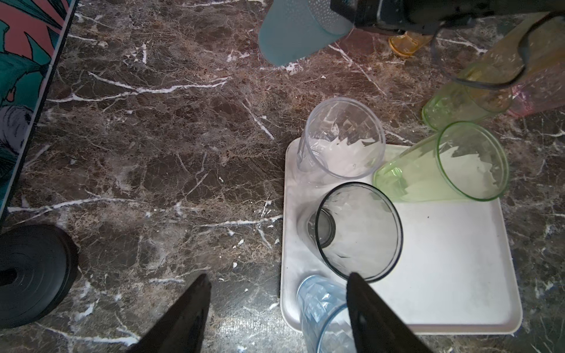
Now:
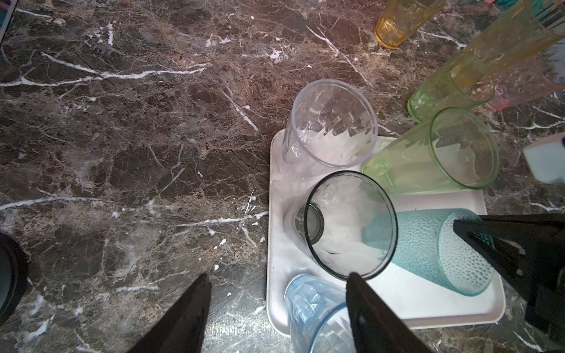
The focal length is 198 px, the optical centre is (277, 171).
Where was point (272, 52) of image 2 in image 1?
[287, 64]
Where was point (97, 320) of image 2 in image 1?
[133, 306]
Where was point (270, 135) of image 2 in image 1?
[285, 143]
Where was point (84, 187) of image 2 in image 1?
[122, 189]
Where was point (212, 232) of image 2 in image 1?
[231, 233]
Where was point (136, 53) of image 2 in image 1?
[166, 70]
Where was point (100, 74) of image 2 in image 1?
[136, 90]
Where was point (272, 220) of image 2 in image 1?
[286, 223]
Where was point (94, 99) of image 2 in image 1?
[130, 112]
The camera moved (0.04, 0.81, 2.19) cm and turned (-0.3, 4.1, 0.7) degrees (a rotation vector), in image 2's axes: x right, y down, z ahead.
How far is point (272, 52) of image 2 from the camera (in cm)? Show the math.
Match in image 1: (287, 64)
Lens distortion: small, but non-square pixels can throw off triangulation
Estimated depth ≈ 36.0 cm
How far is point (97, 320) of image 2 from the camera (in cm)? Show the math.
Match in image 1: (133, 306)
Lens distortion: small, but non-square pixels can throw off triangulation
Estimated depth ≈ 23.4 cm
